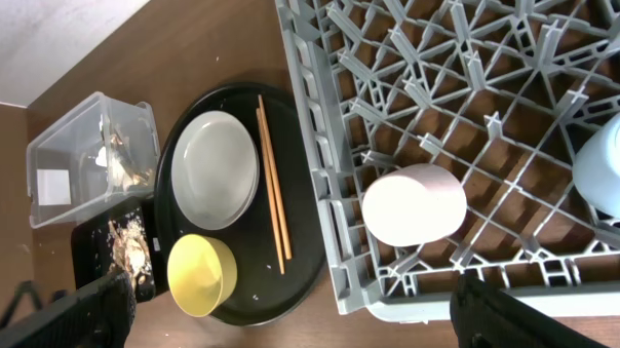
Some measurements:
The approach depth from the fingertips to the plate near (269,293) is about 28.5 cm.
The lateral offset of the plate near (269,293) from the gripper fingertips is 3.2 cm left.
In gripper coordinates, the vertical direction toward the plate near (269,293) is down.
